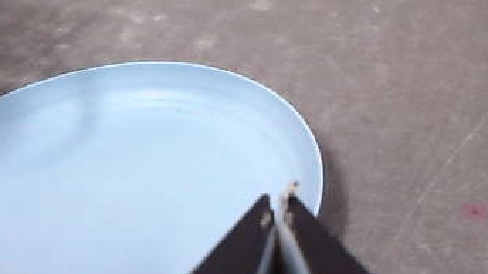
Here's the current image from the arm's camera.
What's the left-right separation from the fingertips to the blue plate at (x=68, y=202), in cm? It comes to 10.0 centimeters to the left.
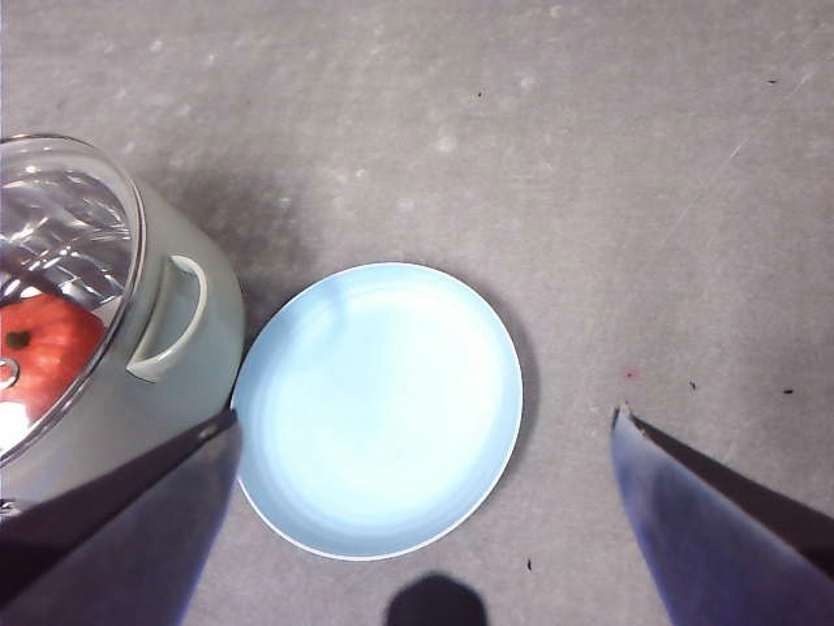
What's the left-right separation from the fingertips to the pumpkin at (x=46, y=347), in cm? It comes to 23.2 centimeters to the left.
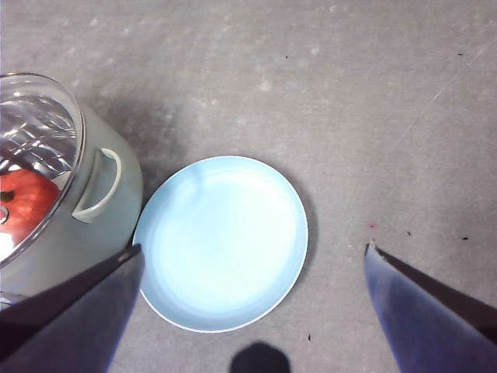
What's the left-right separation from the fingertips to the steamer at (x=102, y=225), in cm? It comes to 15.3 centimeters to the left.
